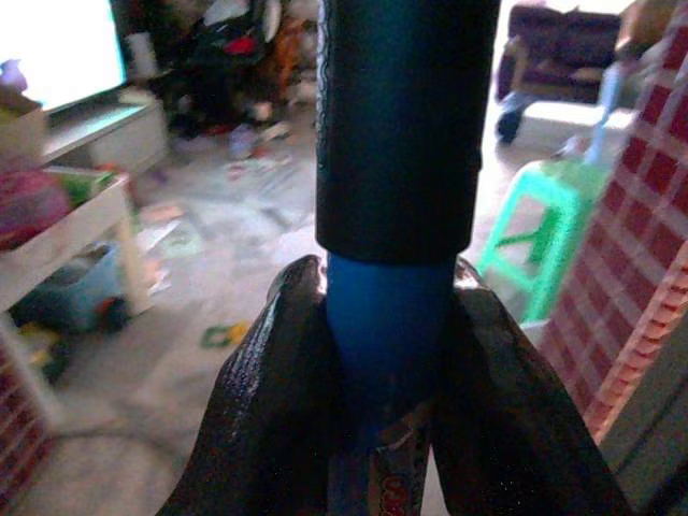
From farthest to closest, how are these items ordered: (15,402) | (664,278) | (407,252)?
(15,402) > (664,278) > (407,252)

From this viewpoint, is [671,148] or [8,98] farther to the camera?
[8,98]

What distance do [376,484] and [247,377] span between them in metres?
0.036

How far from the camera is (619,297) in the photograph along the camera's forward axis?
458mm

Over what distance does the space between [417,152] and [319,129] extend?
1.6cm

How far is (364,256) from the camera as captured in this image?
61 mm

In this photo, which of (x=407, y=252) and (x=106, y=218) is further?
(x=106, y=218)

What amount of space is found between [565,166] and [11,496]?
136.5 cm

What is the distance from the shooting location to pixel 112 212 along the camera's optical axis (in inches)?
39.43

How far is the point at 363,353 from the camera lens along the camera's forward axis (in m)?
0.066

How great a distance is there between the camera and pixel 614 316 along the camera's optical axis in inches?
18.33

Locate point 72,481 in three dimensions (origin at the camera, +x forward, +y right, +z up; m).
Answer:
(0.813, -0.517, -0.429)

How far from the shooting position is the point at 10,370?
766mm

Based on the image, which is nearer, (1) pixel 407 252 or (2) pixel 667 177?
(1) pixel 407 252

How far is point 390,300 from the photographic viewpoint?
6.2cm

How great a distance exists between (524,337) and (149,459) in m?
0.960

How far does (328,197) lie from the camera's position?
2.47 inches

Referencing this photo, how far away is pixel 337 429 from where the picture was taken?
7.3 cm

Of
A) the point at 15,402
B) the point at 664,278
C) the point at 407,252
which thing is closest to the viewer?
the point at 407,252

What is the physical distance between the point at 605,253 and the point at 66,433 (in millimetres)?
1015

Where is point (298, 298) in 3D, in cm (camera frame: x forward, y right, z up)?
(7.1, -0.8, -0.7)

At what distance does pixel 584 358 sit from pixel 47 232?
0.954 meters

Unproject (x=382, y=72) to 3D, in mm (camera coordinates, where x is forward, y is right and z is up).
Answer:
(55, 5, 23)
